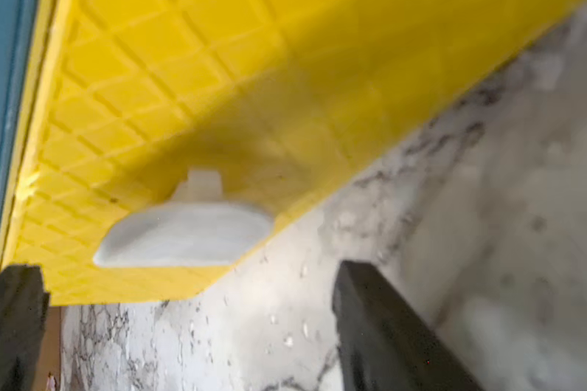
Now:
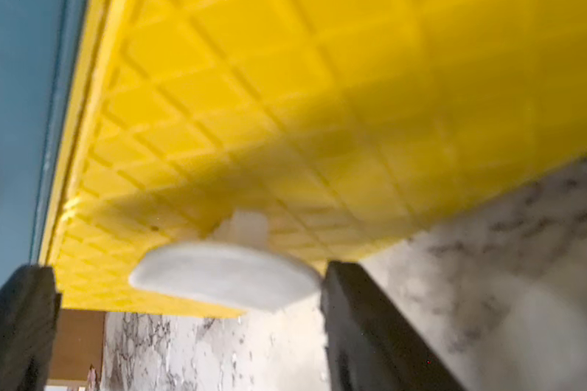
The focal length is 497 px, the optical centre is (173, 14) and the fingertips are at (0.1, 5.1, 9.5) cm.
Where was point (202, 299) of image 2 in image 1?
[166, 265]
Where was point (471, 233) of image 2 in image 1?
[388, 161]
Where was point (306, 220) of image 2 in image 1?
[254, 174]
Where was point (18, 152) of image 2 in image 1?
out of view
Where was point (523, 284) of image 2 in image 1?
[429, 194]
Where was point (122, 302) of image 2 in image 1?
[81, 294]
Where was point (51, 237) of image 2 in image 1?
[10, 220]
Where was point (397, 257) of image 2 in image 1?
[333, 197]
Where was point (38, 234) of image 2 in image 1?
out of view
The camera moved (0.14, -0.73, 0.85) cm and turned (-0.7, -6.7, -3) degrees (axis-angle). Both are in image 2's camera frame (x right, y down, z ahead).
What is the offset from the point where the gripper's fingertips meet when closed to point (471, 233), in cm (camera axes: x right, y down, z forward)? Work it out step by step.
In image 1: (388, 161)
Lens distortion: small
Corrected for the turn = (388, 161) rotated by (0.7, 6.7, 3) degrees = (451, 176)
Parallax in y = 176 - 233 = -57 px
Pixels from centre = 176 - 14 = 162 px
Depth = (focal length * move down - pixels from centre * move ahead) / parallax = (497 * (-0.73) - 162 * 0.85) / (-57) = (-362.81 - 137.7) / (-57) = -500.51 / (-57) = 8.8 cm
Right of the camera: about 5.3 cm
Down from the camera: about 3.6 cm
From the fingertips = (right, down, depth) - fingertips = (5.3, 3.6, 8.8) - (0.1, 5.1, 9.5) = (5.2, -1.5, -0.7) cm
Between the fingers? no
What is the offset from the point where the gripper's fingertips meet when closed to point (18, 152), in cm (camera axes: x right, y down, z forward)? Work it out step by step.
In image 1: out of view, so can't triangulate
Depth by eye: about 7.7 cm
Right of the camera = (x - centre x) * depth / focal length = (18 - 173) * 7.7 / 497 = -2.4 cm
Down from the camera = (y - centre y) * depth / focal length = (152 - 14) * 7.7 / 497 = 2.1 cm
From the fingertips = (right, down, depth) - fingertips = (-2.4, 2.1, 7.7) - (0.1, 5.1, 9.5) = (-2.5, -3.0, -1.8) cm
Between the fingers? no
